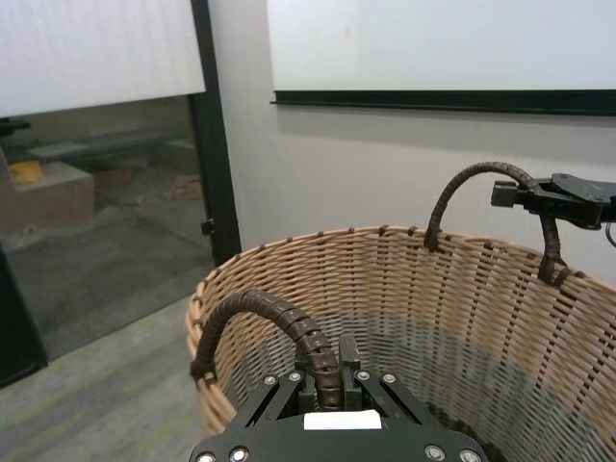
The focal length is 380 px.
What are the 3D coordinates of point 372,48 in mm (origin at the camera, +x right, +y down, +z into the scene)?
(234, -628, 1266)

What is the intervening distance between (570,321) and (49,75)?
170.6cm

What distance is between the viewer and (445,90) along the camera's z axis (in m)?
1.140

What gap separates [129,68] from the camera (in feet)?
5.108

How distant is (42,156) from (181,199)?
2.058 ft

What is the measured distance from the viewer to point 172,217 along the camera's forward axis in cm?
193.2

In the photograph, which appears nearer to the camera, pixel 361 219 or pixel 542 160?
pixel 542 160

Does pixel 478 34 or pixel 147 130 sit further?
pixel 147 130

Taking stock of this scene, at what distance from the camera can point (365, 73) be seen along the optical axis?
1.320 metres

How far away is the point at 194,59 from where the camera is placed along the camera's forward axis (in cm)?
173.2

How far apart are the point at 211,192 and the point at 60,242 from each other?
734 mm

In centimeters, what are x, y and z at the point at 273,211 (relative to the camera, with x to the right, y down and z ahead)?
(-15.6, -12.4, 198.8)

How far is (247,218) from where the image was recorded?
2185 mm

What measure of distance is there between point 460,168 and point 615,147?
15.38 inches

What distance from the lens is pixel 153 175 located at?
1806 mm

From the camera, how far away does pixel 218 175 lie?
202.3cm

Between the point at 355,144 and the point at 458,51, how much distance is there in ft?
1.613

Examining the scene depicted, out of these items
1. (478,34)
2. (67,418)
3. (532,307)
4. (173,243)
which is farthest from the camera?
(173,243)

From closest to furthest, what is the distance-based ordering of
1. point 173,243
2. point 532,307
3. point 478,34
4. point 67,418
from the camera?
point 532,307, point 478,34, point 67,418, point 173,243

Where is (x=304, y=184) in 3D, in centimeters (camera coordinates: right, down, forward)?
(0.5, -23.4, 175.1)

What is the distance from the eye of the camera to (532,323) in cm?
39.7

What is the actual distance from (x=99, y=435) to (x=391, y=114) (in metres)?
1.513

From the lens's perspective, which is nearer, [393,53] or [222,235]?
[393,53]
